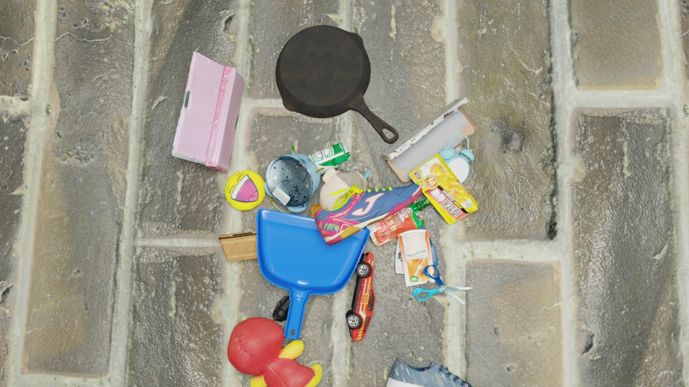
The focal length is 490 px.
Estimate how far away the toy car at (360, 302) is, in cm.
107.0
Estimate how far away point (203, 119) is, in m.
1.063
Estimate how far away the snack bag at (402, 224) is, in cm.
110.0
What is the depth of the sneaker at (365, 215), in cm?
102.4
